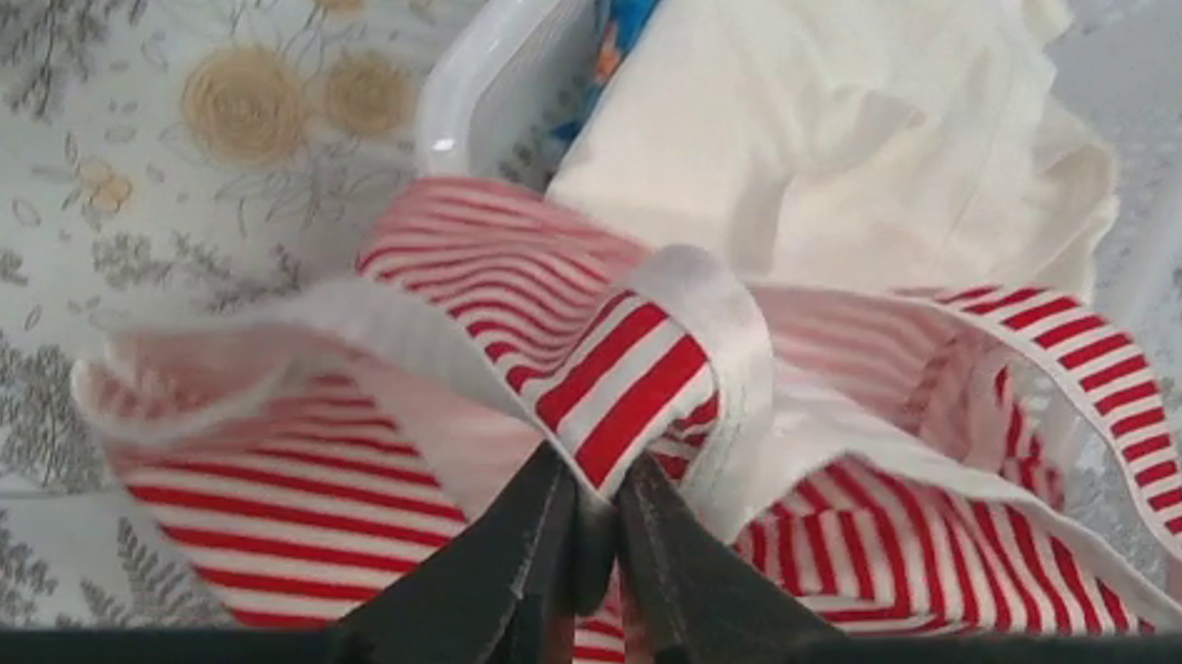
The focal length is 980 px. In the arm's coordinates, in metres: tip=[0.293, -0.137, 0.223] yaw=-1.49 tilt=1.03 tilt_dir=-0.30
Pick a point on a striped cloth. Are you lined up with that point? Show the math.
Striped cloth: at (650, 348)
Where the gripper would land if lowered vertically: (488, 450)
Error right in the picture ≈ -0.001 m
Error up in the picture ≈ 0.017 m
Picture right, in the arm's axes = (cos(yaw), sin(yaw)) = (cos(-1.49), sin(-1.49)) = (0.081, -0.997)
Picture up, in the arm's axes = (-sin(yaw), cos(yaw)) = (0.997, 0.081)
Move = error right · picture right + error up · picture up = -0.001 · (0.081, -0.997) + 0.017 · (0.997, 0.081) = (0.017, 0.002) m
New position = tip + move = (0.293, -0.137) + (0.017, 0.002) = (0.310, -0.135) m
Distance to move = √(0.017² + 0.002²) = 0.017 m
Lined up (within 0.02 m)? 0.017 < 0.02, so yes
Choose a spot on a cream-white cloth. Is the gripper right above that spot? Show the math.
Cream-white cloth: at (833, 113)
Where the gripper would land if lowered vertically: (488, 450)
Error right in the picture ≈ 0.200 m
Error up in the picture ≈ 0.121 m
Picture right, in the arm's axes = (cos(yaw), sin(yaw)) = (cos(-1.49), sin(-1.49)) = (0.081, -0.997)
Picture up, in the arm's axes = (-sin(yaw), cos(yaw)) = (0.997, 0.081)
Move = error right · picture right + error up · picture up = 0.200 · (0.081, -0.997) + 0.121 · (0.997, 0.081) = (0.137, -0.190) m
New position = tip + move = (0.293, -0.137) + (0.137, -0.190) = (0.430, -0.327) m
Distance to move = √(0.137² + (-0.190)²) = 0.234 m
Lined up (within 0.02 m)? 0.234 ≥ 0.02, so no
